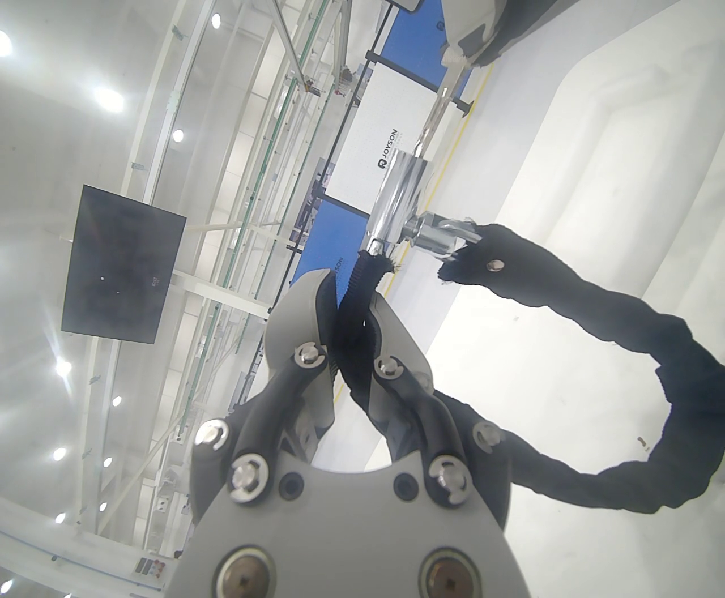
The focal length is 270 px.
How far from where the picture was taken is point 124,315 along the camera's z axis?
2.814 metres

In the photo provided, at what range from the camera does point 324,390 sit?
0.276ft

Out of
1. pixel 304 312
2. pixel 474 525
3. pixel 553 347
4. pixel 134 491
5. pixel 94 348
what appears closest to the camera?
pixel 474 525

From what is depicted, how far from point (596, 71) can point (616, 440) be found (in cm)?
56.2

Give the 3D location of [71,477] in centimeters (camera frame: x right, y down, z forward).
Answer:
(-440.9, 281.9, 380.0)

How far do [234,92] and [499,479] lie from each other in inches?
220.40

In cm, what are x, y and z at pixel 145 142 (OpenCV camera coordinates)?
(-264.6, -201.1, 329.7)

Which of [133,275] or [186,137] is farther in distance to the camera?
[186,137]

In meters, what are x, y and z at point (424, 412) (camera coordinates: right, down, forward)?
(0.020, 0.031, 0.074)

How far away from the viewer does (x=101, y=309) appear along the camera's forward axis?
2658 mm

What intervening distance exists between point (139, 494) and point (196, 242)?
5.064 m

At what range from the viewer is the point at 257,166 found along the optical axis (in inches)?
191.67

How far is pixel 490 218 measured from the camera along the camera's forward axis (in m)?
1.789

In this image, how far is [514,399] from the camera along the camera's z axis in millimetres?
343

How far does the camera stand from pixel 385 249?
11.1cm

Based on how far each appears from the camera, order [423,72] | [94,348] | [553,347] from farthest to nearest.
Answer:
[94,348] > [423,72] > [553,347]

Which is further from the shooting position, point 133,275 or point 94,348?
point 94,348

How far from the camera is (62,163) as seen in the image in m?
2.775

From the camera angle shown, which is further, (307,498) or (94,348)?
(94,348)

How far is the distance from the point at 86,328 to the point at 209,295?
1.244 meters

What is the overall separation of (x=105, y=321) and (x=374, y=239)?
3674 millimetres

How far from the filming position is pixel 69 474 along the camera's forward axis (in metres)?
3.777

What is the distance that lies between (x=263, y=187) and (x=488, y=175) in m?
4.168
